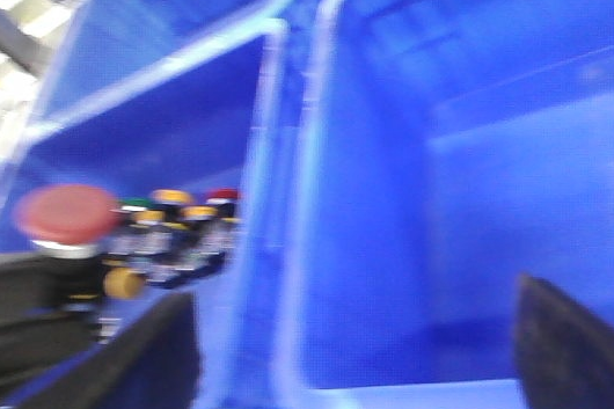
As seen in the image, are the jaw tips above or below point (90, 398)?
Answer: above
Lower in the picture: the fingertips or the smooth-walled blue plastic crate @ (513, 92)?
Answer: the fingertips
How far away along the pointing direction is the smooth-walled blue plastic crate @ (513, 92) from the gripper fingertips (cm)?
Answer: 38.6 cm
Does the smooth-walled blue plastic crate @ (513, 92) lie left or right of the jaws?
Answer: right
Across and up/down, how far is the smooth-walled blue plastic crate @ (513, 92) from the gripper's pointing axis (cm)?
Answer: right by 14.5 cm, down by 3.7 cm
